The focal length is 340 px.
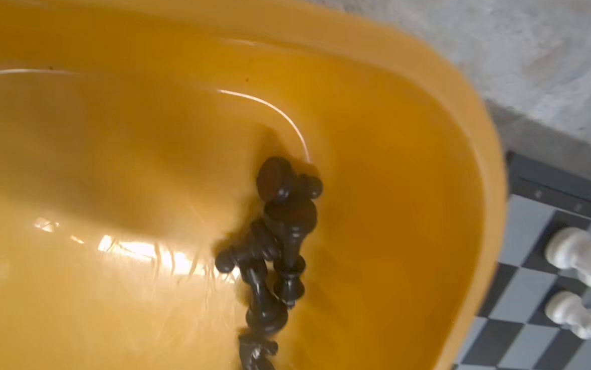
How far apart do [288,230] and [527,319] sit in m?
0.145

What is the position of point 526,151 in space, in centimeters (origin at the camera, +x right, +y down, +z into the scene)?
(10.3, -1.3, 17.9)

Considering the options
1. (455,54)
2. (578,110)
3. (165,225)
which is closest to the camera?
(165,225)

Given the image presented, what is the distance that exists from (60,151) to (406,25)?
0.126 metres

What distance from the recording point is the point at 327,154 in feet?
0.408

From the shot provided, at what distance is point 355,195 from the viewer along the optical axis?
0.119 meters

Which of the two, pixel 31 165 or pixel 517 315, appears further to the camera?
pixel 517 315

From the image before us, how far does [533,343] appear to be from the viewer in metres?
0.202

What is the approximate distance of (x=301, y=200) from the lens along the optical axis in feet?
0.400

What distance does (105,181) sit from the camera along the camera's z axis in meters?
0.105

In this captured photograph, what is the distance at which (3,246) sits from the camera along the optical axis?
0.097 metres

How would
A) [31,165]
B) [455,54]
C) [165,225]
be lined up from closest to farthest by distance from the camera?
[31,165]
[165,225]
[455,54]

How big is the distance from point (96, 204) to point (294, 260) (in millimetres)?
75

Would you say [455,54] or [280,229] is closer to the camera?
[280,229]

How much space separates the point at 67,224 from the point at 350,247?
9.9 centimetres

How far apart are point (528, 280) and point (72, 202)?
20.0 cm

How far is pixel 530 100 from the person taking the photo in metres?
0.168

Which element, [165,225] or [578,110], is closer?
[165,225]

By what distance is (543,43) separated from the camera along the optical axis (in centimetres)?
15.9

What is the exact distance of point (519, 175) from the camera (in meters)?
0.149

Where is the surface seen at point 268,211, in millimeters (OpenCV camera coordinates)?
(-11, 9, 122)

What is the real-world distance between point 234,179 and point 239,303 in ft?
0.180

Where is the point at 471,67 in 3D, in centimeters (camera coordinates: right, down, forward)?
(6.7, -4.3, 15.0)
